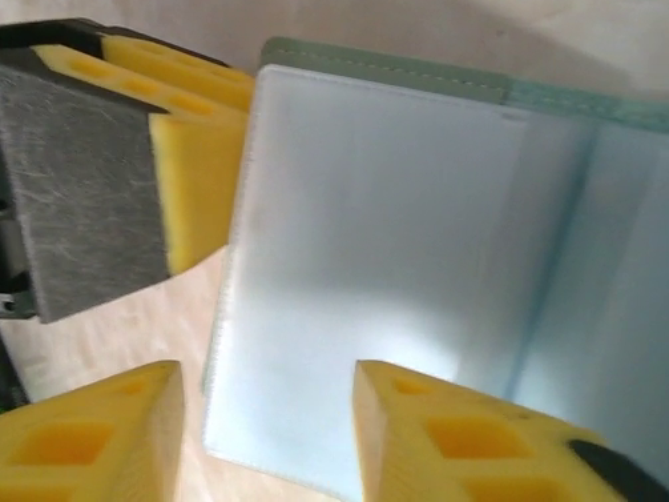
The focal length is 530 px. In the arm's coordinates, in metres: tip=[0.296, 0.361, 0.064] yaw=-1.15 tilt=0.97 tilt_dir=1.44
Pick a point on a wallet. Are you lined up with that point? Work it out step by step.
Wallet: pixel (480, 229)
Spot straight below the gripper: (336, 365)
Error right in the image ≈ 0.023 m
Error up in the image ≈ 0.028 m
Image right, in the arm's axes = (cos(yaw), sin(yaw)) = (cos(-1.15), sin(-1.15)) = (0.408, -0.913)
Image up, in the arm's axes = (-sin(yaw), cos(yaw)) = (0.913, 0.408)
Move = error right × image right + error up × image up = 0.023 × (0.408, -0.913) + 0.028 × (0.913, 0.408) = (0.035, -0.010) m
New position = tip + move = (0.296, 0.361) + (0.035, -0.010) = (0.331, 0.351) m
Distance to move = √(0.035² + (-0.010)²) = 0.036 m
Lined up (within 0.02 m)? 0.036 ≥ 0.02, so no
